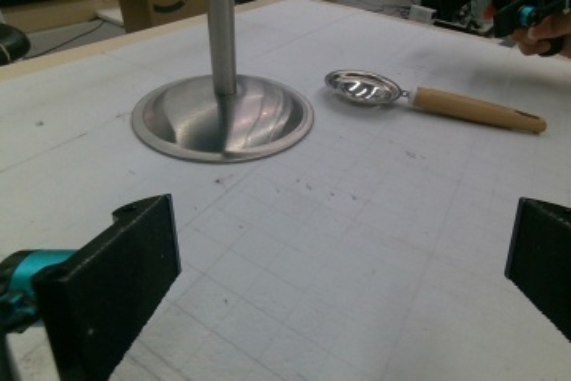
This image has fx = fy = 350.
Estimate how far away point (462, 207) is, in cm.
22.7
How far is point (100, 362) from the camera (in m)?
0.061
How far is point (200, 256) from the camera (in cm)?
17.8
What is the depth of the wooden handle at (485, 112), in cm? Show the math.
Actual span ≈ 12.0 cm
Edges: (415, 96), (545, 126)
Span in pixels = √((545 - 415)² + (126 - 96)²) = 133 px
Distance from the camera = focal length · actual span / span in pixels = 350 · 12.0 / 133 = 31.6 cm
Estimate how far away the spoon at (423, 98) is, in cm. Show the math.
Actual span ≈ 20.5 cm
Edges: (325, 79), (544, 123)
Span in pixels = √((544 - 325)² + (123 - 79)²) = 223 px
Distance from the camera = focal length · actual span / span in pixels = 350 · 20.5 / 223 = 32.2 cm
